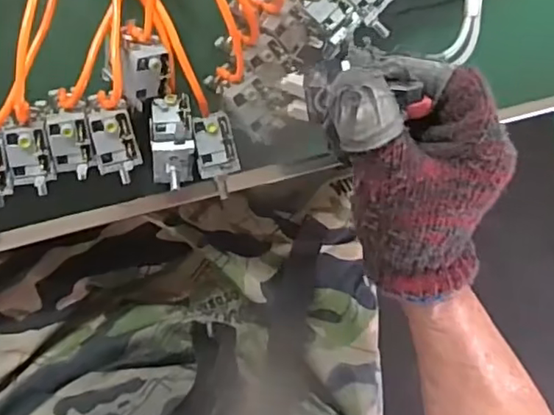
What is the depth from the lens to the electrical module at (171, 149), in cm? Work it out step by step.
Opposite edges: (168, 95), (176, 189)
True size across the view ≈ 5.8 cm
Apparent size = √((176 - 168)² + (189 - 95)²) = 94 px
Focal length ≈ 580 px
Depth = focal length × true size / apparent size = 580 × 5.8 / 94 = 35.8 cm
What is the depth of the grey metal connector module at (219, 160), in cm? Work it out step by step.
Opposite edges: (206, 115), (225, 197)
True size across the view ≈ 5.3 cm
Apparent size = √((225 - 206)² + (197 - 115)²) = 84 px
Depth = focal length × true size / apparent size = 580 × 5.3 / 84 = 36.6 cm
